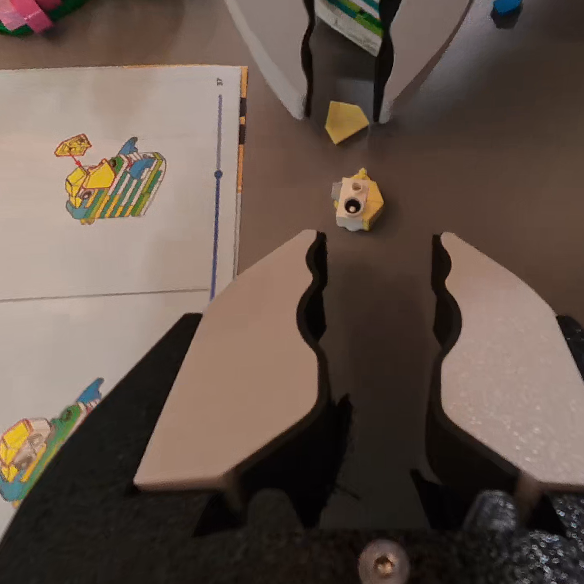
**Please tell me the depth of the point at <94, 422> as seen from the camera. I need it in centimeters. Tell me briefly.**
7.9 cm.

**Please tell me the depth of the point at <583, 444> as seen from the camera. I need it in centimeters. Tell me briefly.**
6.1 cm.

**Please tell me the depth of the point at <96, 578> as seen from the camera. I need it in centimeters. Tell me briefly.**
5.9 cm.

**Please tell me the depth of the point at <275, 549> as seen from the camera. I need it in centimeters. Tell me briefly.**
5.4 cm.

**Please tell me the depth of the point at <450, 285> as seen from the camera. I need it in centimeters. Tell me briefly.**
9.6 cm.

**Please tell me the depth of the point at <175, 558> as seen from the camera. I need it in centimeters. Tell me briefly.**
5.6 cm.

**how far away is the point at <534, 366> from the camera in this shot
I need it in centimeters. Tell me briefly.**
Maybe 7.4 cm.

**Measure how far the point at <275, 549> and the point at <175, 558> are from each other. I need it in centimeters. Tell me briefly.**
I'd say 1.1 cm.

